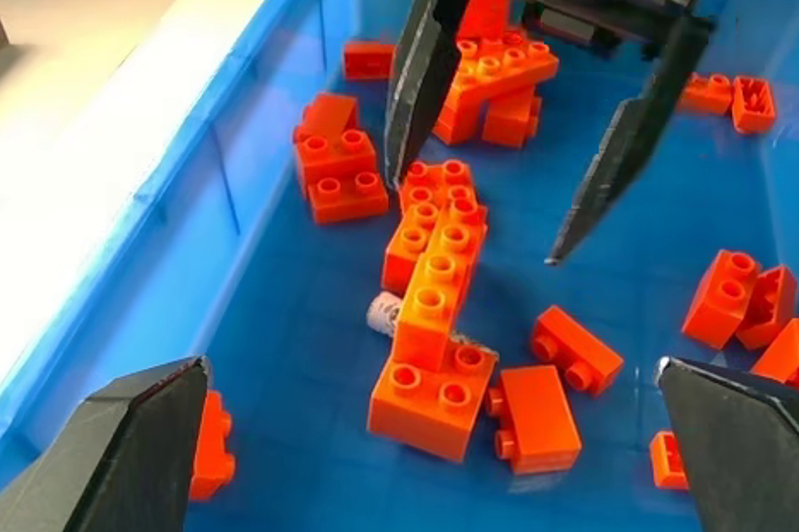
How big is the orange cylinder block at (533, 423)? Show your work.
Real size: about 3.2 cm
Edge pixels: (523, 368), (543, 471)
Size in the image = sqrt((543 - 523)^2 + (471 - 368)^2) = 105 px
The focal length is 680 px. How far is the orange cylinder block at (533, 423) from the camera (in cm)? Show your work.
Distance = focal length * real size / size in the image = 680 * 3.2 / 105 = 20.7 cm
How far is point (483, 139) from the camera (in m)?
0.295
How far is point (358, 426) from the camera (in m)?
0.212
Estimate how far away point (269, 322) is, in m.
0.234
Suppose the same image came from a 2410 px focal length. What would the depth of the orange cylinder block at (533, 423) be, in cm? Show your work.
Distance = focal length * real size / size in the image = 2410 * 3.2 / 105 = 73.4 cm
